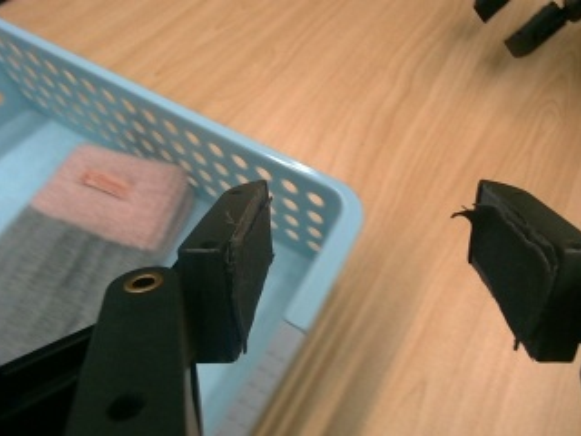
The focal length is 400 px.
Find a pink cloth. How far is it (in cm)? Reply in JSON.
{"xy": [118, 195], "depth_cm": 22.1}
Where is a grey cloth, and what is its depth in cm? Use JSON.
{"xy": [49, 267], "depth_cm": 20.5}
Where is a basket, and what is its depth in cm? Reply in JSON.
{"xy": [46, 104], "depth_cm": 27.7}
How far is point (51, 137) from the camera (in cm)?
28.9
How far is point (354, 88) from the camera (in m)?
0.332
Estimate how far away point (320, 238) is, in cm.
21.7
